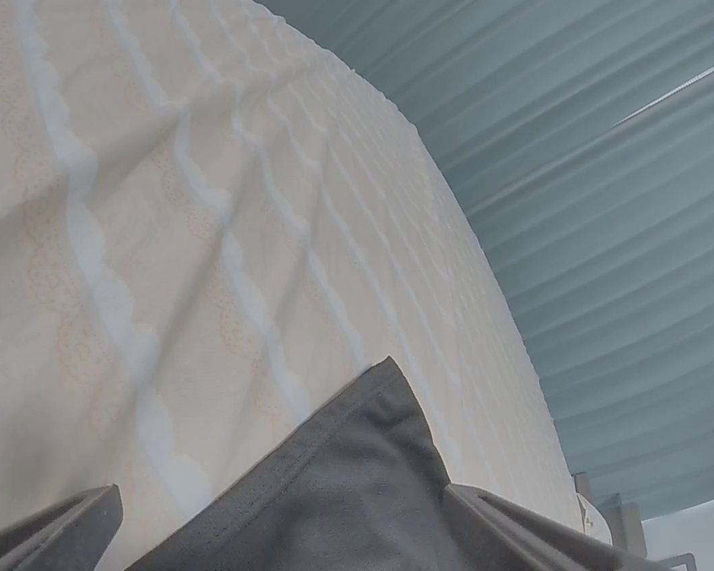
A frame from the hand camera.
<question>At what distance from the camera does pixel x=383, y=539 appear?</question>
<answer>6.8in, roughly.</answer>
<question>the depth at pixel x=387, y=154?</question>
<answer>The depth is 23.7in.</answer>
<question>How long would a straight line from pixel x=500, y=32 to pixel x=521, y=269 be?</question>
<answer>It's about 37.4in.</answer>
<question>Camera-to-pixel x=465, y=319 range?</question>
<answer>It's roughly 21.4in from the lens.</answer>
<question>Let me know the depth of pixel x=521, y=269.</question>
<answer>54.8in, roughly.</answer>
